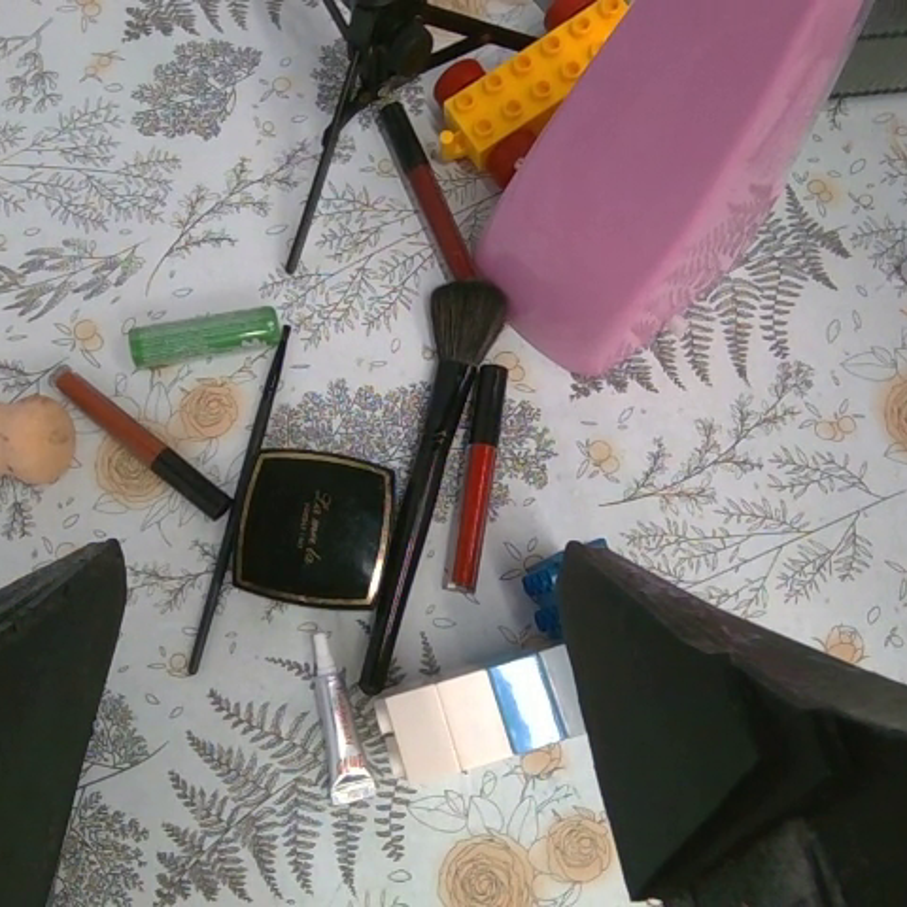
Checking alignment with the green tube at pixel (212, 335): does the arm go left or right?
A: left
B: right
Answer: A: left
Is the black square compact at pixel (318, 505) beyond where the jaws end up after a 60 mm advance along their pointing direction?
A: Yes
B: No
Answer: A: Yes
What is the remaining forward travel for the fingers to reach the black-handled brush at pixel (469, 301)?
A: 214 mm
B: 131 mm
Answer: A: 214 mm
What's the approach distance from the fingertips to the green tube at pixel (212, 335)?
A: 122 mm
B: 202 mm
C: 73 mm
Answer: B: 202 mm
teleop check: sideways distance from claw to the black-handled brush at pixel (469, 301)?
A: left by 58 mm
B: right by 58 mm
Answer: B: right by 58 mm
